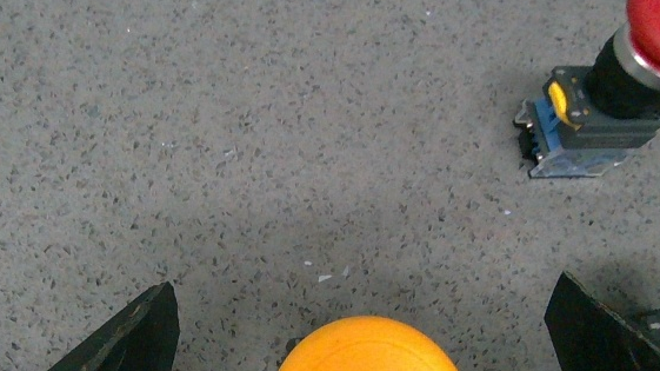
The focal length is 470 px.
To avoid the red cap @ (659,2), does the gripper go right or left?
left

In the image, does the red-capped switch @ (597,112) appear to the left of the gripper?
no

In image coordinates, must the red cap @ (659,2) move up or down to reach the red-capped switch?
down

